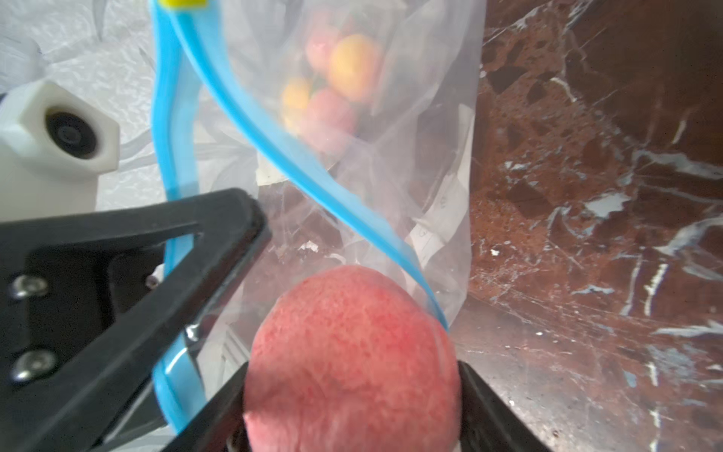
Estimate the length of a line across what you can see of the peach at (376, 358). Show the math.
Actual span ≈ 6.8 cm
Opposite edges: (249, 358), (456, 358)
Apparent span = 456 - 249 = 207 px
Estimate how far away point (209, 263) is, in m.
0.07
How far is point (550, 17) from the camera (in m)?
0.21
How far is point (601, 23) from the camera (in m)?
0.19
